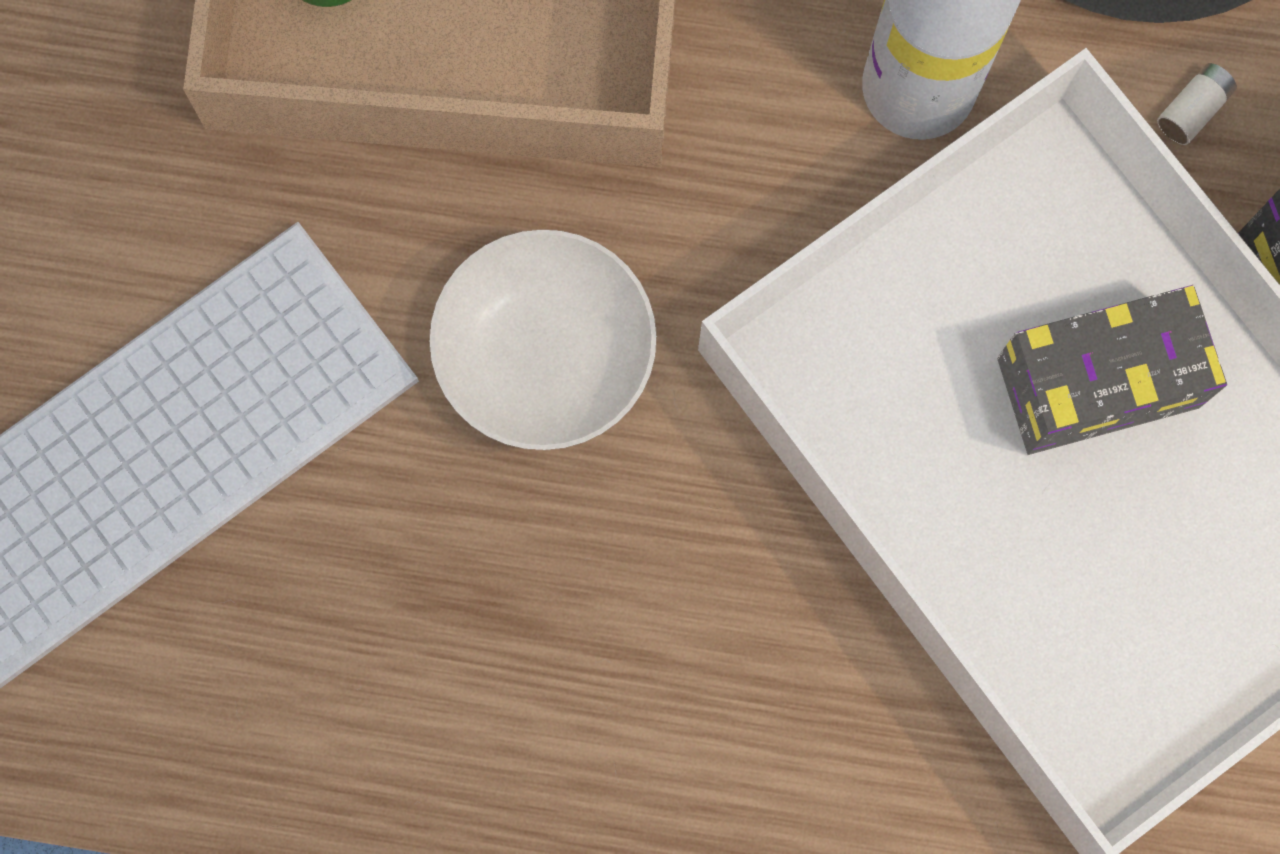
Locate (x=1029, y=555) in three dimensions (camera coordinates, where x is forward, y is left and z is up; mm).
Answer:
(1411, -246, -81)

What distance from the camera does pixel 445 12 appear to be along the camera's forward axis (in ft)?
4.86

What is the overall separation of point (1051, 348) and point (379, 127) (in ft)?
1.47

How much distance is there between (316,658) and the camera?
55.02 inches

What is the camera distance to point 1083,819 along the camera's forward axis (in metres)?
1.31

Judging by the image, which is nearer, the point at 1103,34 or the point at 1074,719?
the point at 1074,719

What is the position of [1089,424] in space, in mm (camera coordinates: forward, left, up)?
(1364, -274, 2)

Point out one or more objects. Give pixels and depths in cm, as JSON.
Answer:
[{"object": "bowl", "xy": [543, 339], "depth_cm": 143.6}, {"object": "battery", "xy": [1197, 103], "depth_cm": 144.8}]

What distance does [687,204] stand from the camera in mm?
1459

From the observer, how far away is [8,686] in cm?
139.3

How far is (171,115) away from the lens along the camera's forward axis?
1.47 m

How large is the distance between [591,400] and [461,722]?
0.22m

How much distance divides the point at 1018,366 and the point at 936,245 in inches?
4.45

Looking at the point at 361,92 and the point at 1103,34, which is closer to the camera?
the point at 361,92

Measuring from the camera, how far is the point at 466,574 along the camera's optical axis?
4.622 feet

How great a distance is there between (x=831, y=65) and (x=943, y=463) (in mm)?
276

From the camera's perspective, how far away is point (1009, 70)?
4.851 feet
